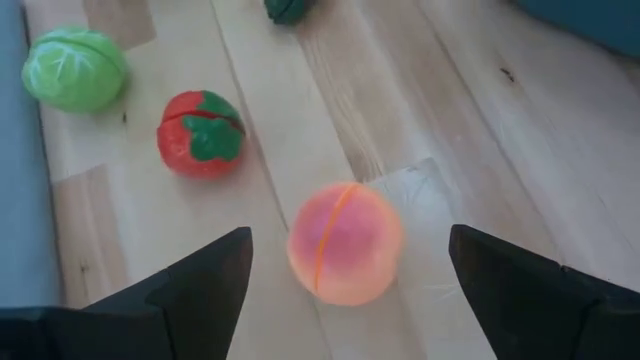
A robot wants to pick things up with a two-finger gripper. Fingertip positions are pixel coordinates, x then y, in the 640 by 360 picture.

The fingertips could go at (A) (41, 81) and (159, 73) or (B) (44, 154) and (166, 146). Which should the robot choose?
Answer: A

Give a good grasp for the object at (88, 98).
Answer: [[62, 132], [125, 36]]

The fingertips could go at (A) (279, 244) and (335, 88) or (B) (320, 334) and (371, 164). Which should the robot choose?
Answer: B

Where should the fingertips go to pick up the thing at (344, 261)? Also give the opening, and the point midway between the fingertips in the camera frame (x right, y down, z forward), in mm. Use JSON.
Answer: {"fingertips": [[289, 294], [404, 195]], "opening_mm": 73, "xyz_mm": [13, 30, 156]}

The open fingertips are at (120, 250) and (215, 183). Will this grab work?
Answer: No

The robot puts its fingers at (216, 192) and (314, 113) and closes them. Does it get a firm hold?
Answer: No

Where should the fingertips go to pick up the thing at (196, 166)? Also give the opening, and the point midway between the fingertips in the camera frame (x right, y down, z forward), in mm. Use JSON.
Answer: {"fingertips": [[174, 193], [252, 101]], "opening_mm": 67, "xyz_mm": [-60, -20, 181]}

